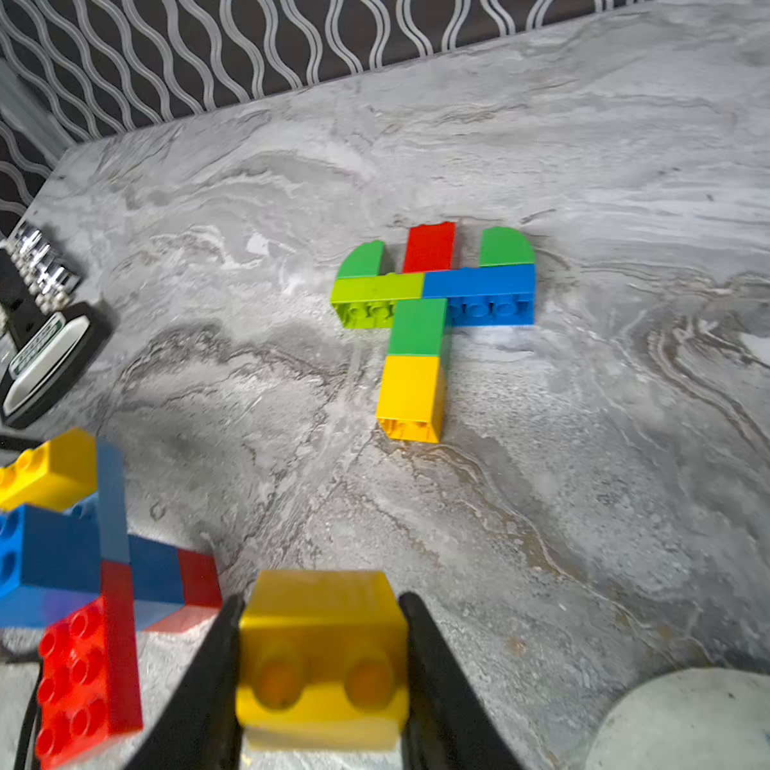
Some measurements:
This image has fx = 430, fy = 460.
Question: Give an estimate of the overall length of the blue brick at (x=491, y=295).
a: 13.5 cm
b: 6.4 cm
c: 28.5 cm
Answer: b

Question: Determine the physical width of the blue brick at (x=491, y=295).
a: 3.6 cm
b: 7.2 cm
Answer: a

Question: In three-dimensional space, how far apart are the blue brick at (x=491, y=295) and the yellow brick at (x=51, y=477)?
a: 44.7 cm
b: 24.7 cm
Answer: b

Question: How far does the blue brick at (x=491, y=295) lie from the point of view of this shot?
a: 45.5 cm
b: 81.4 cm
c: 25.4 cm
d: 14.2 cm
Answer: c

